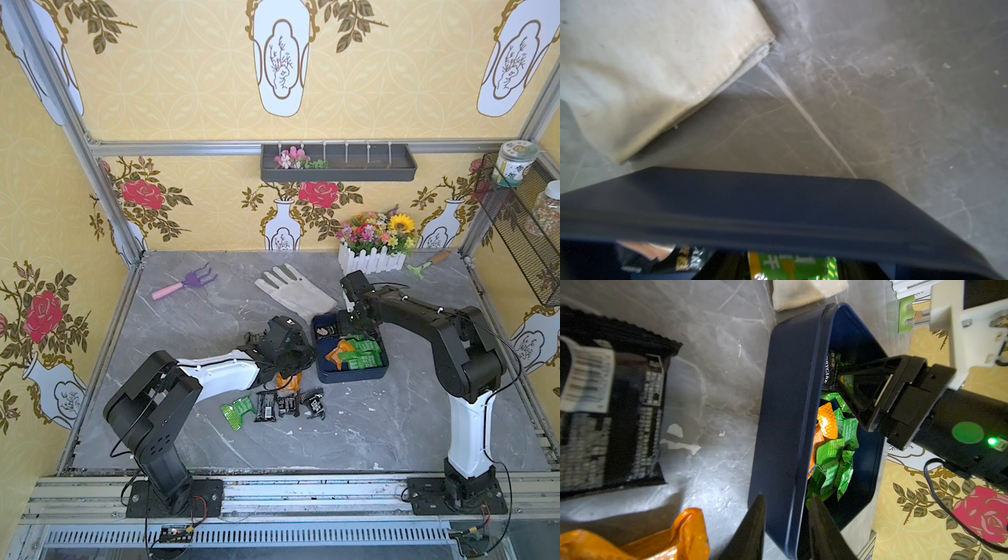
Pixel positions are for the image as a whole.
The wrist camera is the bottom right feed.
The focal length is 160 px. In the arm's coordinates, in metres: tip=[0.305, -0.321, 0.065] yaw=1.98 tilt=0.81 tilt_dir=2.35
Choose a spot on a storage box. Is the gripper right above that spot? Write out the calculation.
Storage box: pixel (790, 401)
Going straight down, the gripper lands at: (738, 468)
Error right in the picture: about 0.026 m
Error up in the picture: about 0.055 m
Picture right, in the arm's axes = (cos(yaw), sin(yaw)) = (cos(1.98), sin(1.98)) = (-0.398, 0.917)
Picture up, in the arm's axes = (-sin(yaw), cos(yaw)) = (-0.917, -0.398)
Move = error right * picture right + error up * picture up = 0.026 * (-0.398, 0.917) + 0.055 * (-0.917, -0.398) = (-0.061, 0.002) m
New position = tip + move = (0.305, -0.321) + (-0.061, 0.002) = (0.244, -0.319) m
Length of the move = sqrt((-0.061)^2 + 0.002^2) = 0.061 m
Lined up (within 0.02 m)? 0.061 >= 0.02, so no
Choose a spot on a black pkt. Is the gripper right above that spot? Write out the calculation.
Black pkt: pixel (829, 372)
Going straight down, the gripper lands at: (738, 468)
Error right in the picture: about 0.103 m
Error up in the picture: about 0.077 m
Picture right, in the arm's axes = (cos(yaw), sin(yaw)) = (cos(1.98), sin(1.98)) = (-0.398, 0.917)
Picture up, in the arm's axes = (-sin(yaw), cos(yaw)) = (-0.917, -0.398)
Move = error right * picture right + error up * picture up = 0.103 * (-0.398, 0.917) + 0.077 * (-0.917, -0.398) = (-0.112, 0.064) m
New position = tip + move = (0.305, -0.321) + (-0.112, 0.064) = (0.193, -0.257) m
Length of the move = sqrt((-0.112)^2 + 0.064^2) = 0.129 m
Lined up (within 0.02 m)? 0.129 >= 0.02, so no
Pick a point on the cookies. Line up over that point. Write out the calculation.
Cookies: pixel (833, 464)
Going straight down, the gripper lands at: (738, 468)
Error right in the picture: about 0.112 m
Error up in the picture: about -0.027 m (as if seen from straight overhead; perspective puts the point's pixel above the landing spot)
Picture right, in the arm's axes = (cos(yaw), sin(yaw)) = (cos(1.98), sin(1.98)) = (-0.398, 0.917)
Picture up, in the arm's axes = (-sin(yaw), cos(yaw)) = (-0.917, -0.398)
Move = error right * picture right + error up * picture up = 0.112 * (-0.398, 0.917) + (-0.027) * (-0.917, -0.398) = (-0.020, 0.113) m
New position = tip + move = (0.305, -0.321) + (-0.020, 0.113) = (0.285, -0.208) m
Length of the move = sqrt((-0.020)^2 + 0.113^2) = 0.115 m
Lined up before moving (within 0.02 m)? 0.115 >= 0.02, so no
